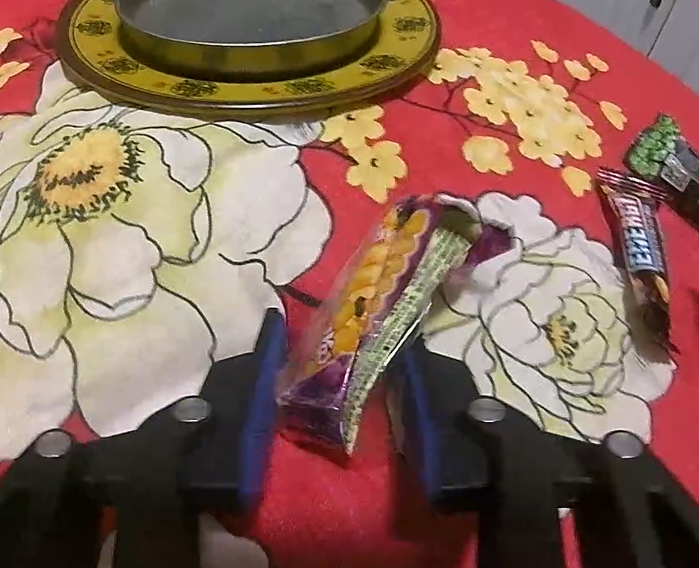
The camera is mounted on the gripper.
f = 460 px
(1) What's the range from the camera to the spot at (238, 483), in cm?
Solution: Approx. 6.8 cm.
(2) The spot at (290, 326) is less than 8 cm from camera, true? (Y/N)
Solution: N.
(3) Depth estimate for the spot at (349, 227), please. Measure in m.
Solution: Approx. 0.139 m.
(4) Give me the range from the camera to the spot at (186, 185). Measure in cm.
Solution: Approx. 13.2 cm.
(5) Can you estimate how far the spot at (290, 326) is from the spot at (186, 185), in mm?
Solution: Approx. 55 mm.
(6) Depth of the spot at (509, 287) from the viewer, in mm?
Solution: Approx. 140 mm.
